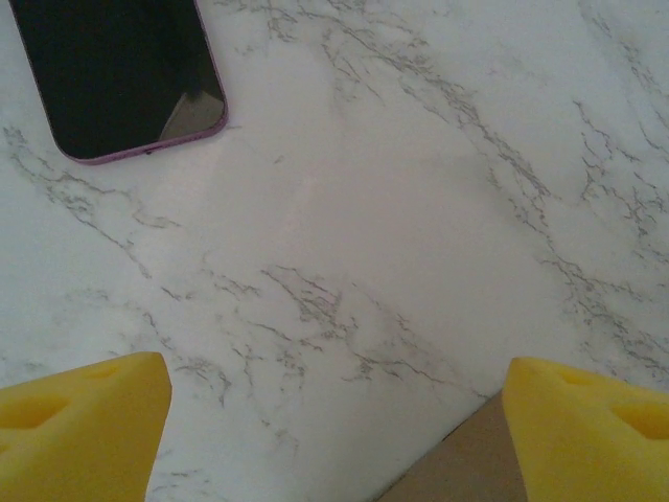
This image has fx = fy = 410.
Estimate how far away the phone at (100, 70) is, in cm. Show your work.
True span ≈ 7.1 cm
Endpoints: (38, 88), (208, 41)
Apparent span = sqrt((208 - 38)^2 + (88 - 41)^2) = 176 px
Distance = focal length * true span / apparent span = 410 * 7.1 / 176 = 16.5 cm
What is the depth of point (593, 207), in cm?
21.5
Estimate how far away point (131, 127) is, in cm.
17.0
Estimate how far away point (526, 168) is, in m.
0.209
